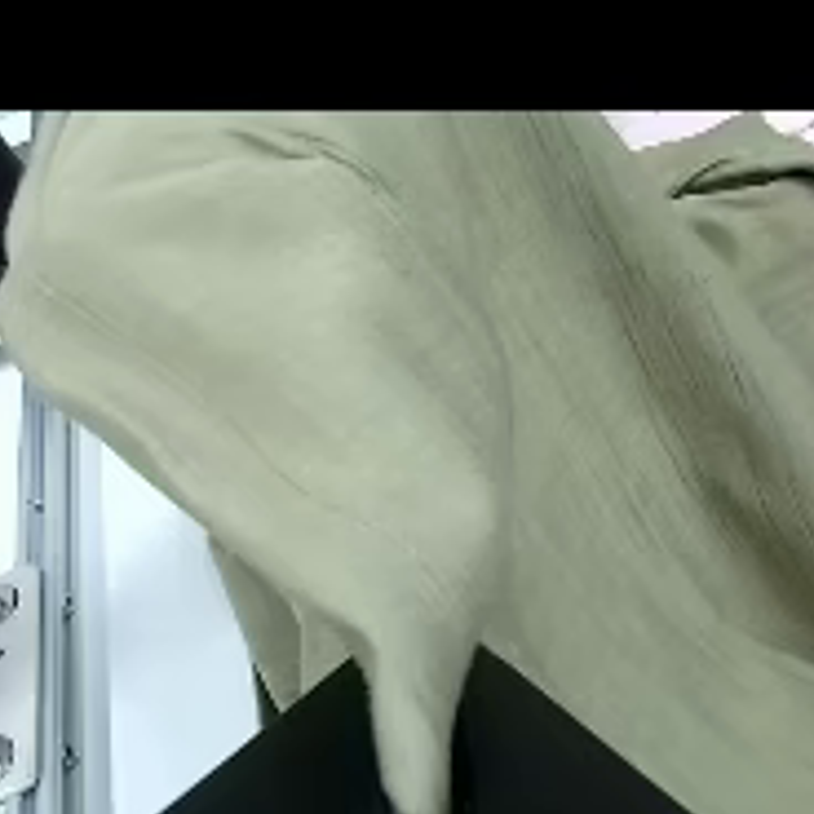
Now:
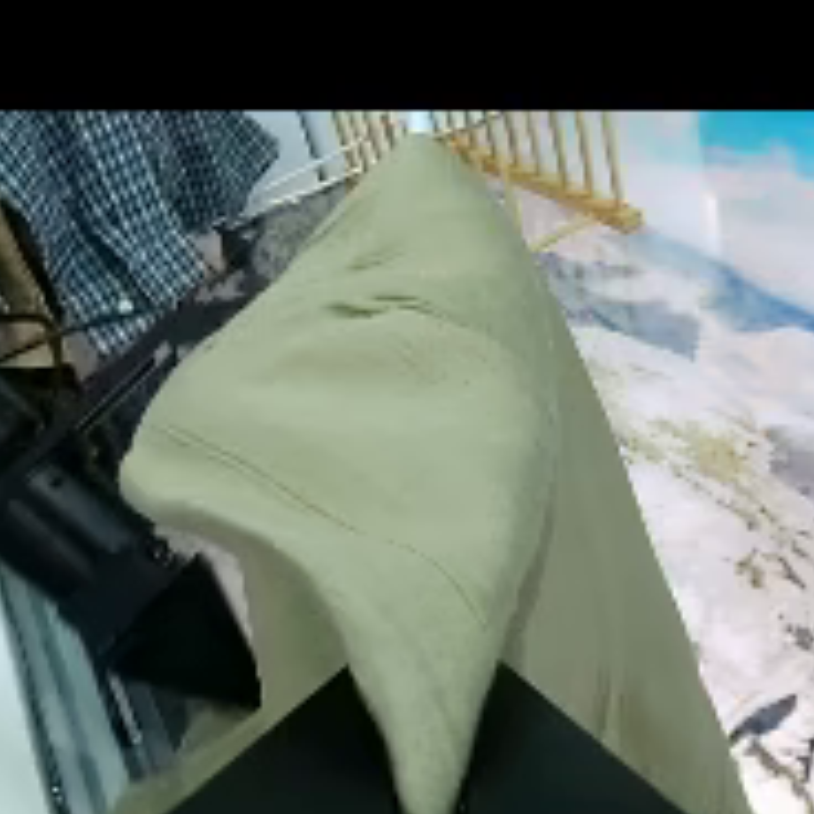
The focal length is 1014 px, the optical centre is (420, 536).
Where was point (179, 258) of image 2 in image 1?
out of view
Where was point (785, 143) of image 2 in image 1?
out of view
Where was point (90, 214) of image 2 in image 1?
out of view
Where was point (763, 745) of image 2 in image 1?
out of view
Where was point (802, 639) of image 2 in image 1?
out of view
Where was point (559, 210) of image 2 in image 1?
out of view
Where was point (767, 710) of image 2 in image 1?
out of view
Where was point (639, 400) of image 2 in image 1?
out of view
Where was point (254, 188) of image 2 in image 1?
out of view
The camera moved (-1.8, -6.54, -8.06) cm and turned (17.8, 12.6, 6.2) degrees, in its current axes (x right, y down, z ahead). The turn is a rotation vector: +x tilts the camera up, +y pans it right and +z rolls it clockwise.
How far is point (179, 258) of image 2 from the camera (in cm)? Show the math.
Same point in image 1: out of view, so can't triangulate
Estimated depth ≈ 93.6 cm
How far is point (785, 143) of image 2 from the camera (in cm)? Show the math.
Same point in image 1: out of view, so can't triangulate
Estimated depth ≈ 95.1 cm
